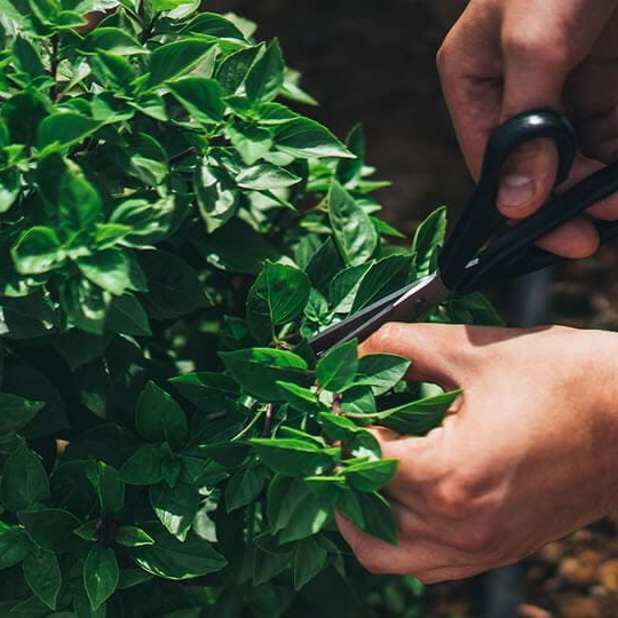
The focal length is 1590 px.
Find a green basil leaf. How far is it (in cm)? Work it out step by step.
Location: (176, 555)
Edges: (129, 549), (228, 564)
Apparent size = √((228 − 129)² + (564 − 549)²) = 100 px
True size ≈ 3.8 cm
Depth = focal length × true size ÷ apparent size = 1590 × 3.8 ÷ 100 = 60.4 cm
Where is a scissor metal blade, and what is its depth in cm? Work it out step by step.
Location: (385, 313)
Edges: (310, 346), (445, 286)
Apparent size = √((445 − 310)² + (346 − 286)²) = 148 px
True size ≈ 6.0 cm
Depth = focal length × true size ÷ apparent size = 1590 × 6.0 ÷ 148 = 64.5 cm
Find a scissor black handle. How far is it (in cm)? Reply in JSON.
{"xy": [552, 219], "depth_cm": 64.7}
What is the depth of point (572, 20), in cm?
65.0
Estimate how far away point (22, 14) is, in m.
0.595
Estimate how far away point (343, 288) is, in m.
0.629
